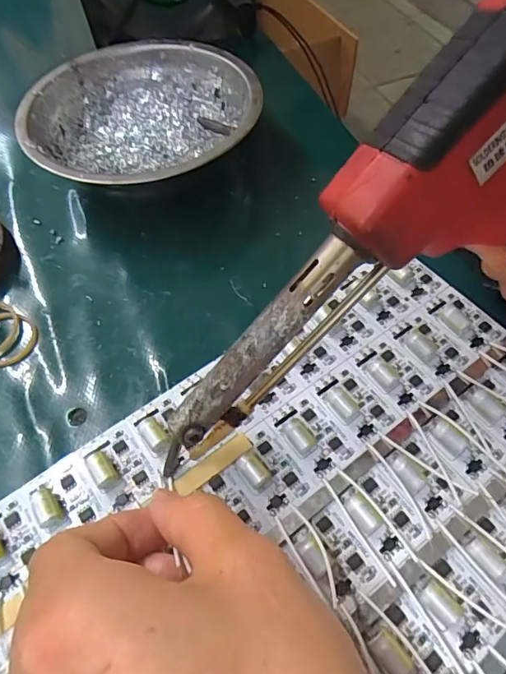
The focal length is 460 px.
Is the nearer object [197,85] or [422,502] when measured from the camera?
[422,502]

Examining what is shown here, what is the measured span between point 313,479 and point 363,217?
10.0 centimetres

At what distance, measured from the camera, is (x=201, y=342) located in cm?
21.2

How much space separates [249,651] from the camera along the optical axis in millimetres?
90

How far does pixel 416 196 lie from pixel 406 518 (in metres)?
0.112

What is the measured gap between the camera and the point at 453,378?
0.193 metres

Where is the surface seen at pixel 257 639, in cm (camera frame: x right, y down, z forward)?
(0.1, 6.1, 9.2)

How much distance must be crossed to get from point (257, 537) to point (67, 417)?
0.364ft

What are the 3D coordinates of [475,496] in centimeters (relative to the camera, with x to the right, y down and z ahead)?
(8.2, 5.9, 16.9)

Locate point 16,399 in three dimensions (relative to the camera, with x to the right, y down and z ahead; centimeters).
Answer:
(-10.3, 2.7, 20.1)

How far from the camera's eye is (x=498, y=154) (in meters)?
0.124

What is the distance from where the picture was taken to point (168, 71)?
29.5 centimetres

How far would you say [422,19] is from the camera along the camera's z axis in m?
2.191

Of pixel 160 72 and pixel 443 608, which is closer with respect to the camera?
pixel 443 608

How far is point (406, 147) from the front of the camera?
12.1 centimetres

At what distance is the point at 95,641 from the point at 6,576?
0.096 meters

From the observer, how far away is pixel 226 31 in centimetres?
35.6

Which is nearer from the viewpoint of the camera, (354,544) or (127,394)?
(354,544)

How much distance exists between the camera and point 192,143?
0.269 m

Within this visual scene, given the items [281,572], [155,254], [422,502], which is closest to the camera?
[281,572]

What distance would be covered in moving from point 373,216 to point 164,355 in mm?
118

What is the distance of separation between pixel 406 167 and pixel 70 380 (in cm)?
16.1

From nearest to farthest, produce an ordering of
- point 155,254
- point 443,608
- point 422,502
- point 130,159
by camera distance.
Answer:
point 443,608 < point 422,502 < point 155,254 < point 130,159
